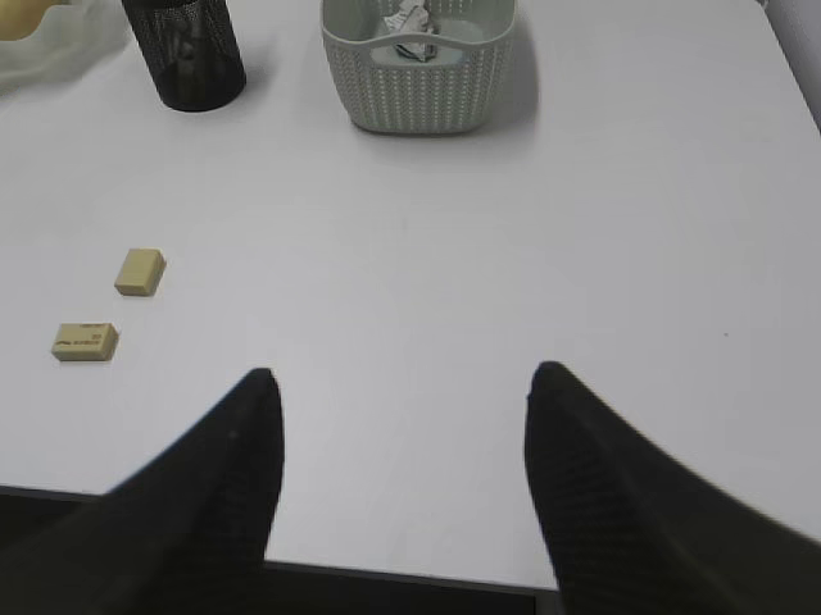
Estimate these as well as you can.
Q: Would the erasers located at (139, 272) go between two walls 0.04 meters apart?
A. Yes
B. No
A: A.
